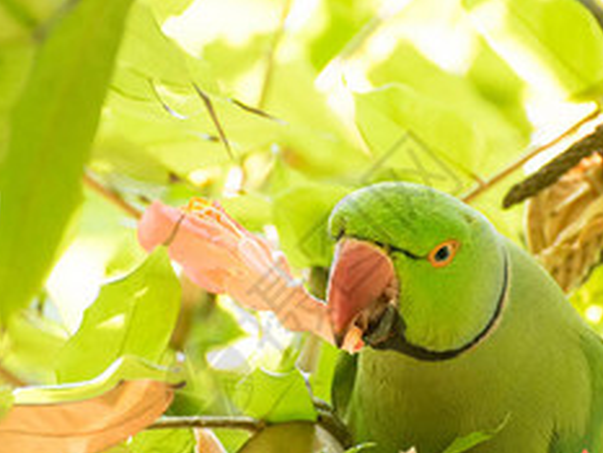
**How far off is the green leaf at pixel <58, 128> from whoever took this picture? Give it in cm. Tell me briefly.**
Depth: 32.5 centimeters.

**Has the orange flower at pixel <231, 262> got more than 20 centimeters of space between it and the camera? Answer yes or no.**
yes

**Depth to the curled dry leaf at pixel <73, 425>, please. Give it in cm. Tell me briefly.**
Depth: 41.9 centimeters.

**What's the camera's distance to the point at <420, 412>? Give it in cm. Answer in a sentence.**
The camera is 50.6 centimeters from the point at <420, 412>.

**Work out how far the orange flower at pixel <231, 262> is from the green leaf at pixel <58, 128>. Give it in cm. Tell me briefly.**
13.7 centimeters or so.

**The point at <9, 210> vs the point at <257, 397>, which is nearer the lens? Answer in a sentence.**
It's the point at <9, 210>.

**For this image, determine the depth of the point at <47, 143>. Give it in cm. Answer in a sentence.**
It's about 32.4 centimeters away.

